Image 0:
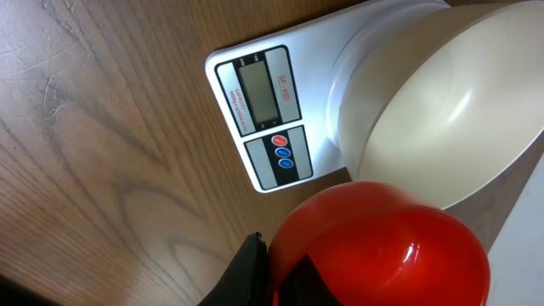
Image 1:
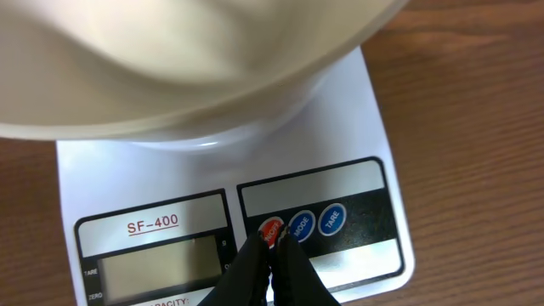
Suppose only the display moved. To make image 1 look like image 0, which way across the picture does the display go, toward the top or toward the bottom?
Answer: toward the top
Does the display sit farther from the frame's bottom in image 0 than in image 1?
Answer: yes
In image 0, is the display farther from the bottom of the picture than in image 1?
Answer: yes
